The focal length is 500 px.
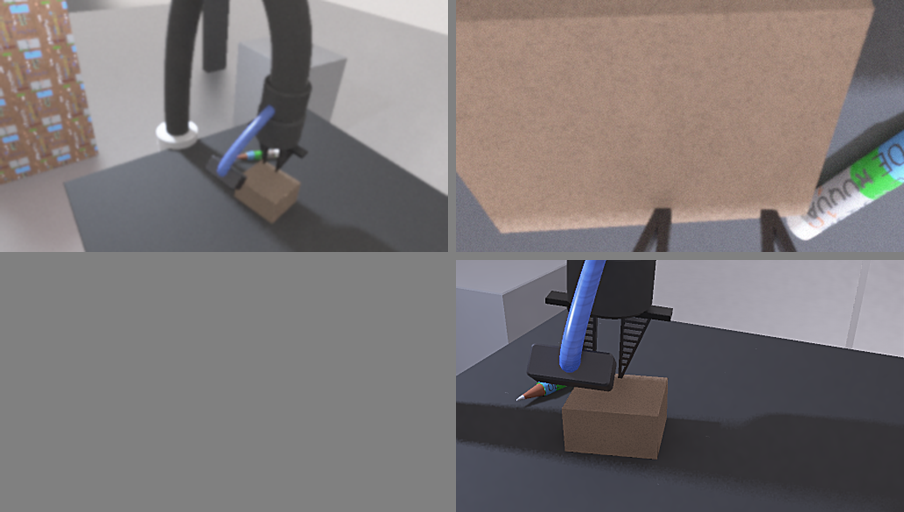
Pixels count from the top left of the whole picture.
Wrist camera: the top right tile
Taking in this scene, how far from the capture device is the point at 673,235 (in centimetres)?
25.0

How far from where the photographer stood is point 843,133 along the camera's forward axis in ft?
0.610

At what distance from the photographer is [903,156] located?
17.7 cm

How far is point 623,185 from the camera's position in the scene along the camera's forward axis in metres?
0.122

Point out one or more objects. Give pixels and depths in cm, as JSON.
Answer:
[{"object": "marker", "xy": [885, 168], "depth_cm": 18.3}, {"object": "box", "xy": [623, 57], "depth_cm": 8.9}]

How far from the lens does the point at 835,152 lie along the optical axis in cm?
19.6

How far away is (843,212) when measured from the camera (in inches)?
7.96
